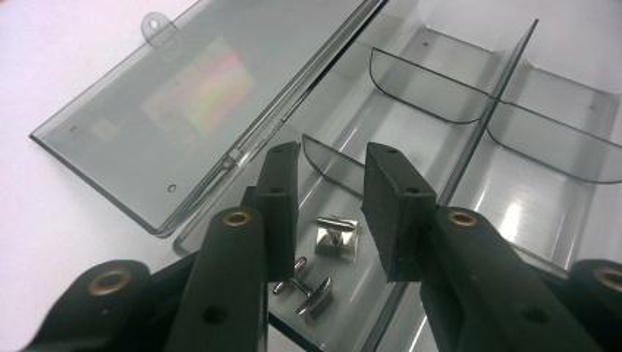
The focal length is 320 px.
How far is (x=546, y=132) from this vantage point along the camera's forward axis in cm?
13.2

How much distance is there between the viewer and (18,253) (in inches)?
5.32

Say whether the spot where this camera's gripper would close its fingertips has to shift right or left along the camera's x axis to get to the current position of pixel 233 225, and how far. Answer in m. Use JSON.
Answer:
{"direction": "left", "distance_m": 0.027}

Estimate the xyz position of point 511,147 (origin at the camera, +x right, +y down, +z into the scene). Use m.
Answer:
(0.094, -0.014, 0.149)

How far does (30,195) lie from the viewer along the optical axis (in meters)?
0.148

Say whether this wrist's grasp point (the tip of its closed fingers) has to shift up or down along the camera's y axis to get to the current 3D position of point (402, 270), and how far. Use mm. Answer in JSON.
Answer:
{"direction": "down", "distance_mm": 23}

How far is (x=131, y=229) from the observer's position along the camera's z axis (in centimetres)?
13.8

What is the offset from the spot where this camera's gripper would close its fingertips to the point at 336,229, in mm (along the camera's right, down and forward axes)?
(0, 18, 7)

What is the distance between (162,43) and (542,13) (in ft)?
0.775

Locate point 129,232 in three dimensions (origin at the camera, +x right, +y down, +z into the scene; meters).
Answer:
(-0.079, 0.025, 0.138)

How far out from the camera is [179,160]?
155 mm

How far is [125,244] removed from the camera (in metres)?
0.135

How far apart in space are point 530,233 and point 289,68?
142 millimetres

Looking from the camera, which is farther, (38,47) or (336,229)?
(38,47)

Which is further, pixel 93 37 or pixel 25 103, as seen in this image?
pixel 93 37

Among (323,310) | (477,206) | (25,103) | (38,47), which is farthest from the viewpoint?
(38,47)

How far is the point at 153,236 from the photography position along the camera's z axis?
0.137 metres

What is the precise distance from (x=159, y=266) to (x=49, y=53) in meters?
0.164

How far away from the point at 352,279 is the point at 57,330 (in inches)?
3.69

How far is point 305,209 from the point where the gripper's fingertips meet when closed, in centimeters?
3.1

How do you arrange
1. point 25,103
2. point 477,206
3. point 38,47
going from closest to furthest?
1. point 477,206
2. point 25,103
3. point 38,47

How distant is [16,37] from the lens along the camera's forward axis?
0.202 meters

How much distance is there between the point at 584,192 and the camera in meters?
0.138

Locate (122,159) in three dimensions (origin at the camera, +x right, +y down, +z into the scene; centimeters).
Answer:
(-9.3, -0.8, 15.6)

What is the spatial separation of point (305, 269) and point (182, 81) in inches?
4.98

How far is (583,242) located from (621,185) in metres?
0.037

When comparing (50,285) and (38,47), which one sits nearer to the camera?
(50,285)
